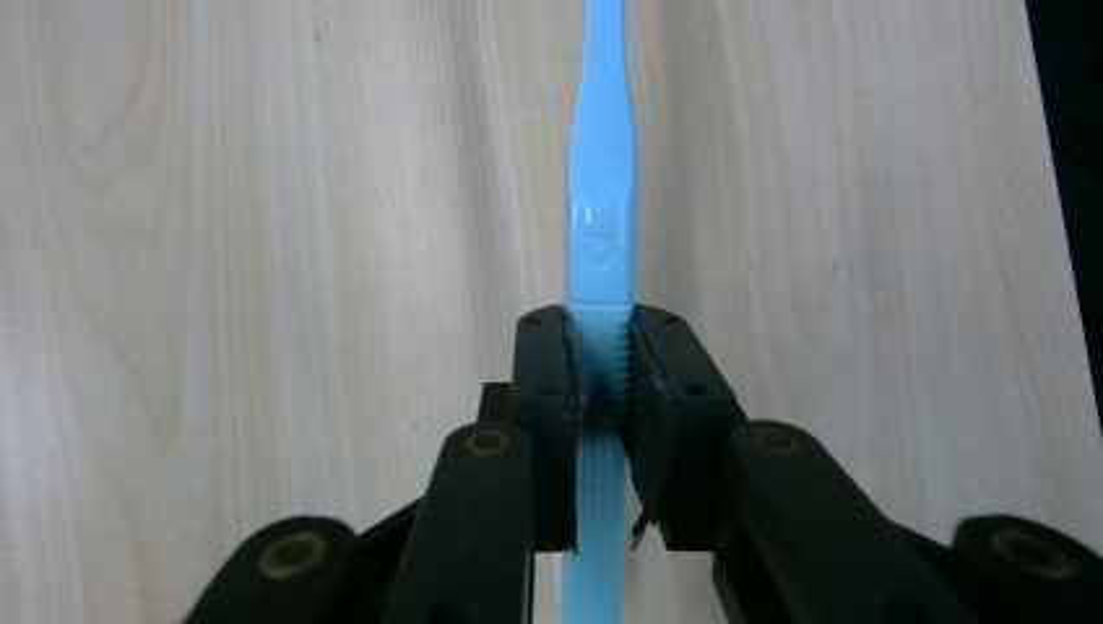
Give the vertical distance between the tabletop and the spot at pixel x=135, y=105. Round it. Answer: 0 centimetres
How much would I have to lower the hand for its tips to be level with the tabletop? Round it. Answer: 3 centimetres
